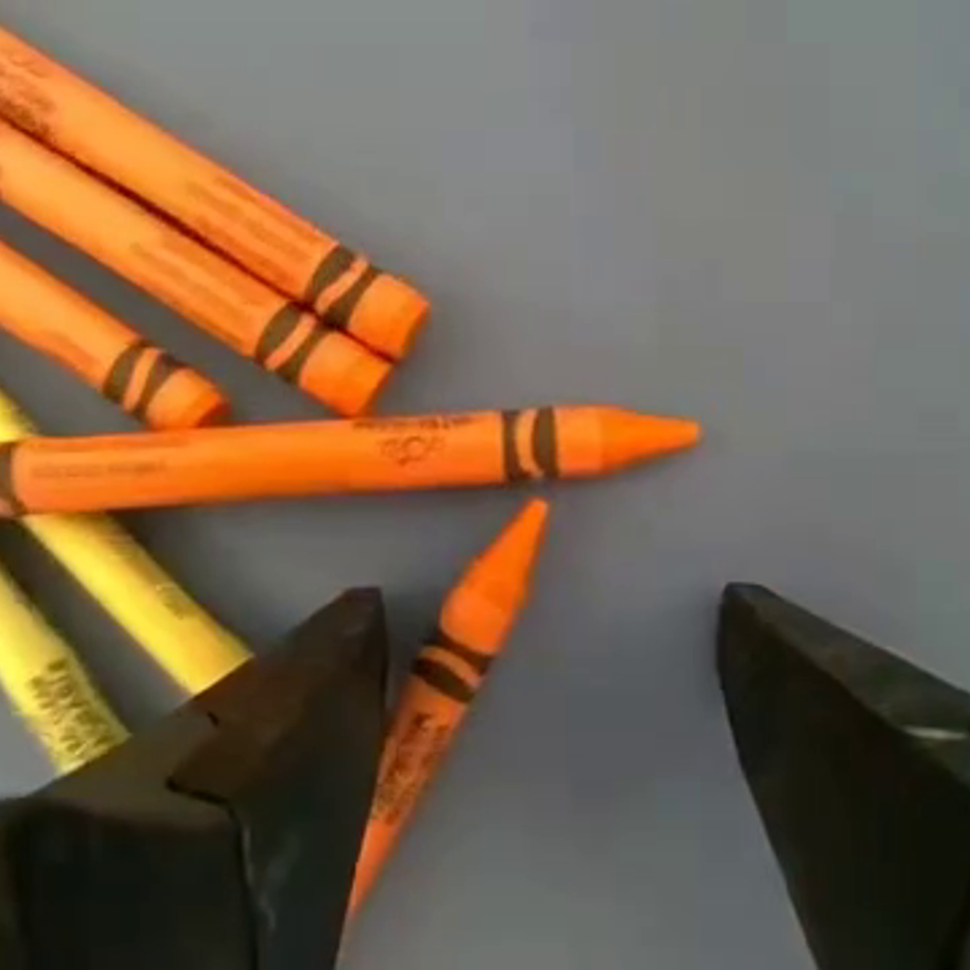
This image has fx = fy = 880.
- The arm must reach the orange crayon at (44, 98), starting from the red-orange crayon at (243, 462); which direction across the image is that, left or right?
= left
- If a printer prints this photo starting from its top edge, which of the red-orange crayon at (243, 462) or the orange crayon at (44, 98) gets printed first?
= the orange crayon
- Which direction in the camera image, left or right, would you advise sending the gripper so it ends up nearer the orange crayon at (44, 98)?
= left
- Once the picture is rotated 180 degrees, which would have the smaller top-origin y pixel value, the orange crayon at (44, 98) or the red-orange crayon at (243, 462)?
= the red-orange crayon
